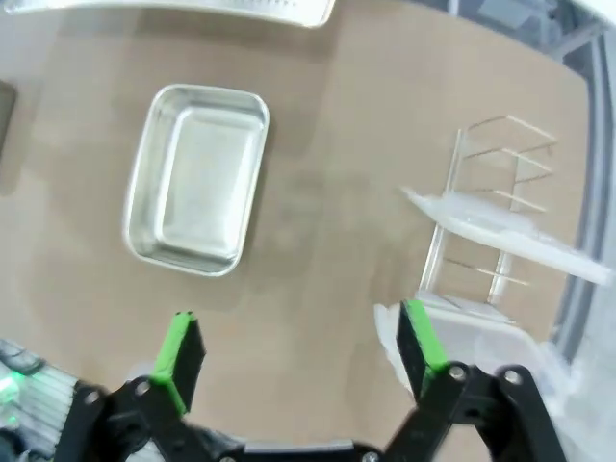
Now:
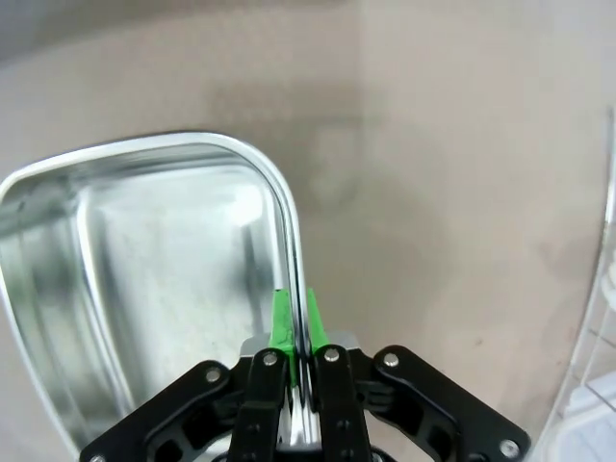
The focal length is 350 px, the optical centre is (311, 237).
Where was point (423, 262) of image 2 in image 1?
[335, 182]
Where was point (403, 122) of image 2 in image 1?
[338, 124]
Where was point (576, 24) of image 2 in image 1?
[450, 93]
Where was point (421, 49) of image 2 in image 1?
[354, 97]
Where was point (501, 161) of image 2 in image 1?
[381, 148]
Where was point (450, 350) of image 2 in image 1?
[343, 231]
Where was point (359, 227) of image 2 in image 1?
[311, 160]
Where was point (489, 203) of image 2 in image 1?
[371, 165]
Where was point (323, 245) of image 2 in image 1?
[295, 164]
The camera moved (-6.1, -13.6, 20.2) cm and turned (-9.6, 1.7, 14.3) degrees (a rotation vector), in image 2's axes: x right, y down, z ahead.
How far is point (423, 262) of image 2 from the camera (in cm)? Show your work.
In image 1: (335, 182)
Lens distortion: small
With the camera's turn undone = (335, 182) rotated by (9.6, -1.7, -14.3) degrees = (303, 117)
Parallax in y = 117 - 262 = -145 px
Pixels from centre = 117 - 237 = -120 px
Depth = (focal length * move down - pixels from centre * move ahead) / parallax = (350 * (-13.6) - (-120) * 20.2) / (-145) = (-4760 - (-2424)) / (-145) = -2336 / (-145) = 16.1 cm
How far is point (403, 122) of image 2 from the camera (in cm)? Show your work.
In image 1: (338, 124)
Lens distortion: too large to triangulate
Estimated depth: about 14.9 cm
